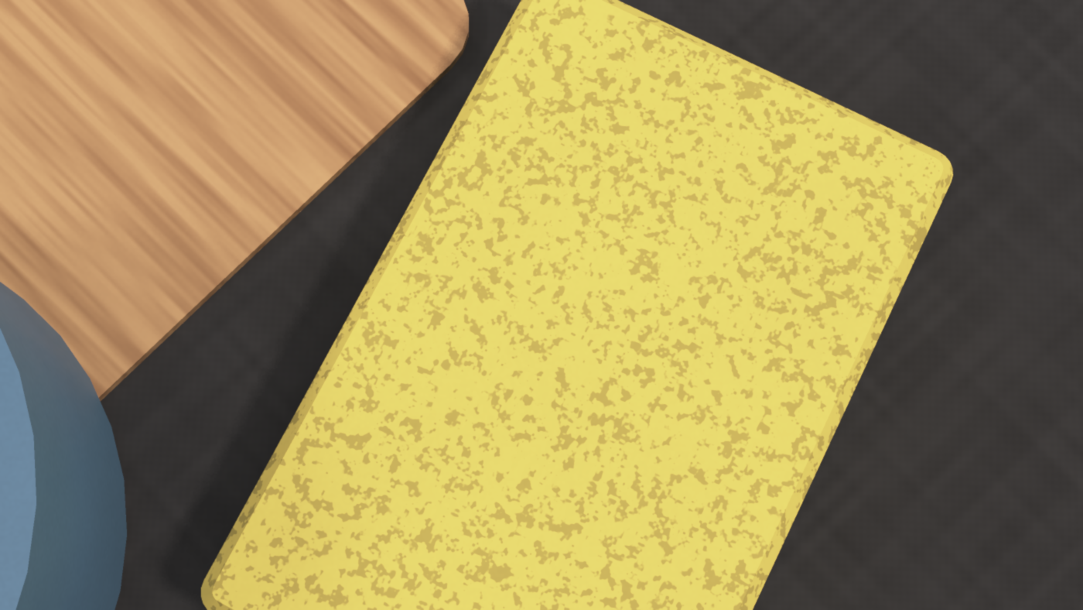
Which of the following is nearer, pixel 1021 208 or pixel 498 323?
pixel 498 323

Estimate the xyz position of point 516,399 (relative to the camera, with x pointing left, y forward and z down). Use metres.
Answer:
(0.004, 0.231, 0.014)

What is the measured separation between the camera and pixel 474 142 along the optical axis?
24.0cm

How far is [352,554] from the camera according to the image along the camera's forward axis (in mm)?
225

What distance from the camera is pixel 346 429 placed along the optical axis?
0.229 meters

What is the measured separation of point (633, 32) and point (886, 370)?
7.1cm

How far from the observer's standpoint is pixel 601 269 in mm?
235

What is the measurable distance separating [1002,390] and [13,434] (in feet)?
0.511

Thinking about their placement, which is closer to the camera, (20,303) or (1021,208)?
(20,303)

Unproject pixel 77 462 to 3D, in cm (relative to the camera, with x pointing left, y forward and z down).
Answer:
(6.7, 22.6, 2.3)

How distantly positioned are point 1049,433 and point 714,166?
74 mm

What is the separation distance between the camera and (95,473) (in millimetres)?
236

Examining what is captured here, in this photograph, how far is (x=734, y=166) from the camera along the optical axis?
0.239m

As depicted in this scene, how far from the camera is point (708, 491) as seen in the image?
22.8cm

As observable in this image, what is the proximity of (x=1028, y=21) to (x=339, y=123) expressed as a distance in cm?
12.2

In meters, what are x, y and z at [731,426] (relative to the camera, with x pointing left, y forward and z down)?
(-0.028, 0.230, 0.018)

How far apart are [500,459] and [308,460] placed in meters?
0.028

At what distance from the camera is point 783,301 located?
0.770 feet

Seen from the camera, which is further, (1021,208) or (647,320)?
(1021,208)

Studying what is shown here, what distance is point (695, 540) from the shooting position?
226 mm
